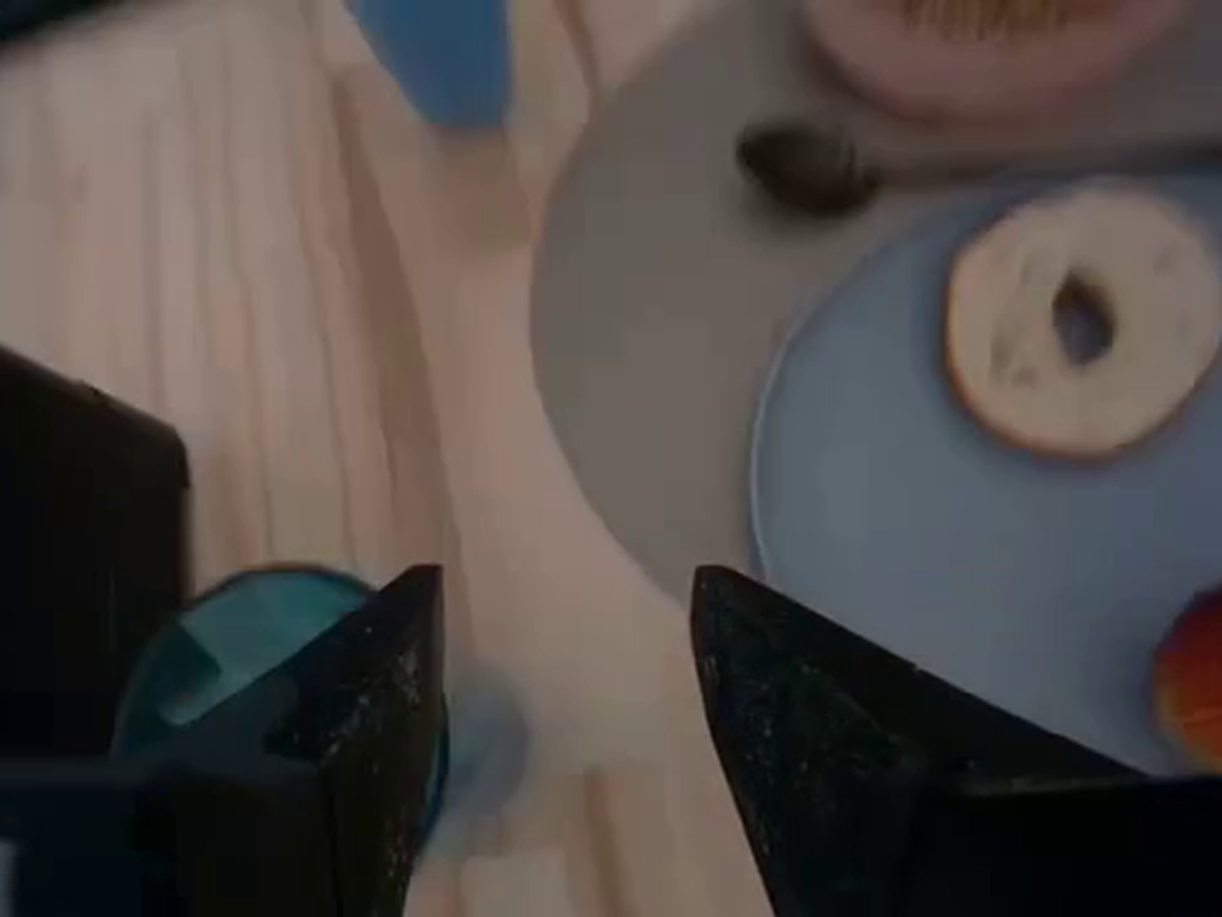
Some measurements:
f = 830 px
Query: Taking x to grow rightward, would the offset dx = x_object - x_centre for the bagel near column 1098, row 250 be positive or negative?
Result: positive
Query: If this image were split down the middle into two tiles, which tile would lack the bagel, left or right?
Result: left
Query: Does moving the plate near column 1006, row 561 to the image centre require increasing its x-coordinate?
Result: no
